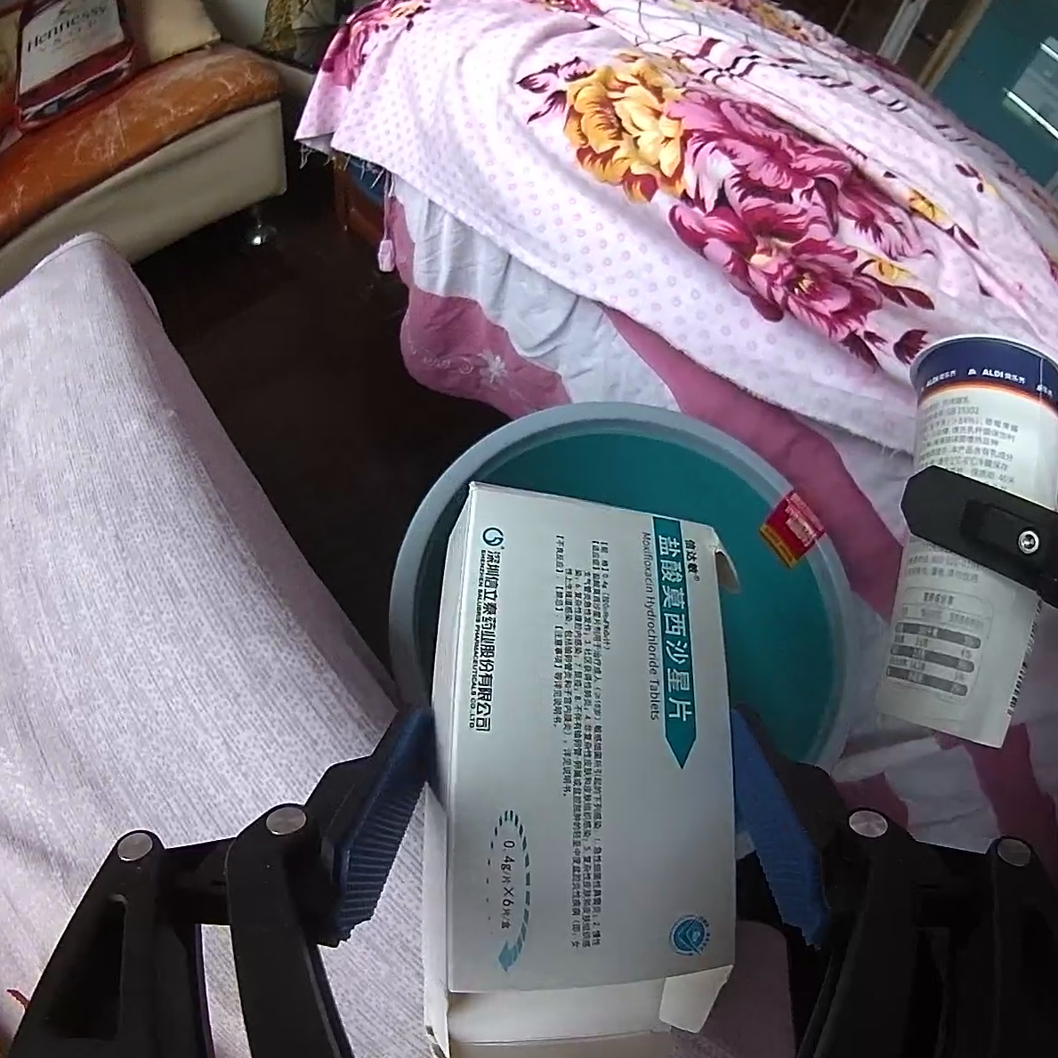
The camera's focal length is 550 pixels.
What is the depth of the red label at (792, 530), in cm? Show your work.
True size: about 3.2 cm
Edges: (773, 507), (809, 551)
Apparent size = sqrt((809 - 773)^2 + (551 - 507)^2) = 57 px
Distance = focal length * true size / apparent size = 550 * 3.2 / 57 = 30.9 cm
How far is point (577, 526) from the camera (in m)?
0.123
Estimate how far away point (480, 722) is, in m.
0.101
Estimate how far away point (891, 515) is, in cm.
27.8
